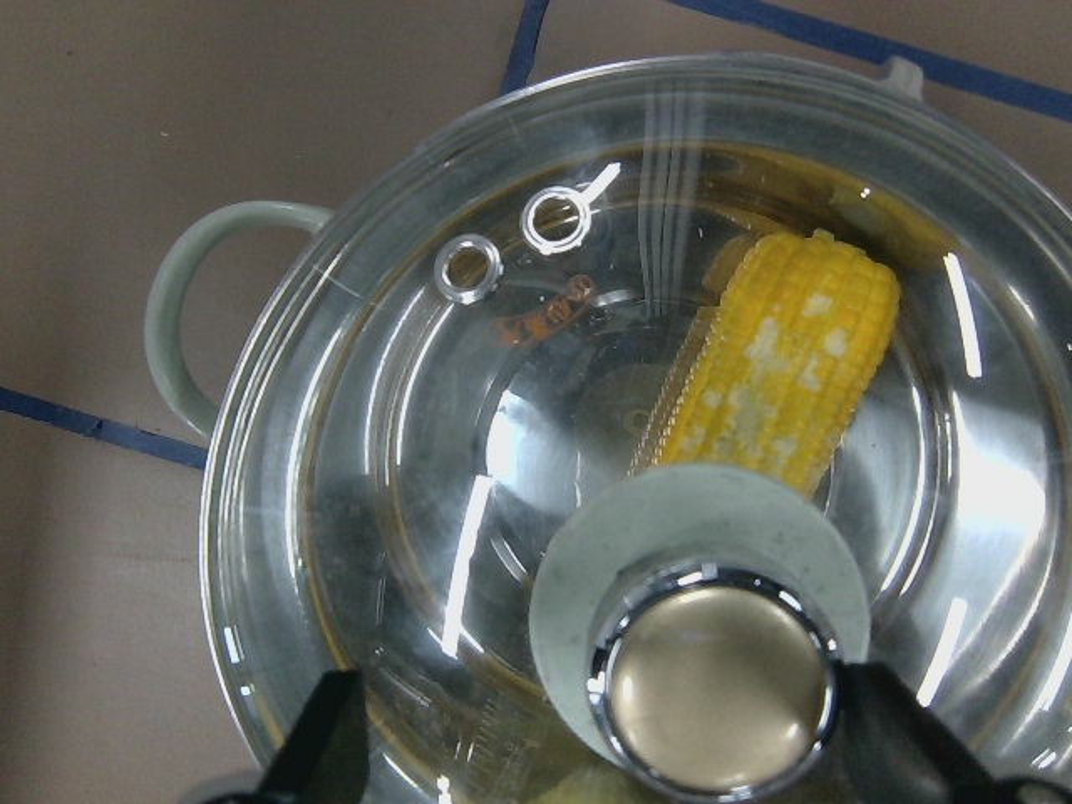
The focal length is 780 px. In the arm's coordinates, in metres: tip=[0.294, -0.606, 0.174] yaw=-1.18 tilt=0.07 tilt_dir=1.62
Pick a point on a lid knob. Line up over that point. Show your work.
Lid knob: pixel (716, 679)
Spot straight below the gripper: (596, 682)
Error right in the image: about 0.021 m
Error up in the image: about 0.011 m
Image right, in the arm's axes = (cos(yaw), sin(yaw)) = (cos(-1.18), sin(-1.18)) = (0.381, -0.925)
Image up, in the arm's axes = (-sin(yaw), cos(yaw)) = (0.925, 0.381)
Move = error right * image right + error up * image up = 0.021 * (0.381, -0.925) + 0.011 * (0.925, 0.381) = (0.018, -0.015) m
Goal = tip + move = (0.294, -0.606) + (0.018, -0.015) = (0.312, -0.621) m
Distance to move = sqrt(0.018^2 + (-0.015)^2) = 0.023 m
Lined up to begin with (within 0.02 m)? 0.023 >= 0.02, so no
